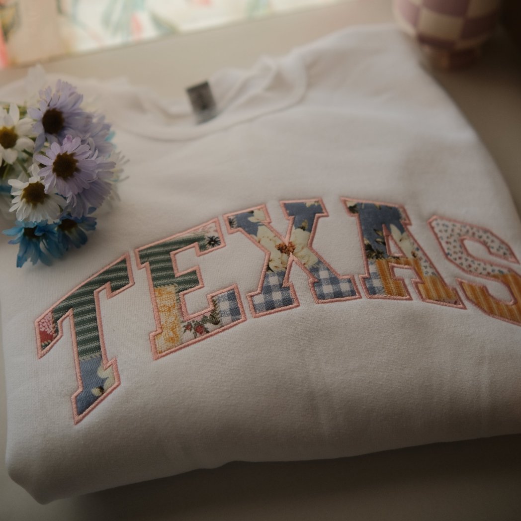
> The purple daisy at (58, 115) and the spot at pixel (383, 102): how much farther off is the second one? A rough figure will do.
Looks like 0.12 metres.
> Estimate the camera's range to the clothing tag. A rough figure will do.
About 0.66 metres from the camera.
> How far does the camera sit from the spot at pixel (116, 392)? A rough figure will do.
Around 0.51 metres.
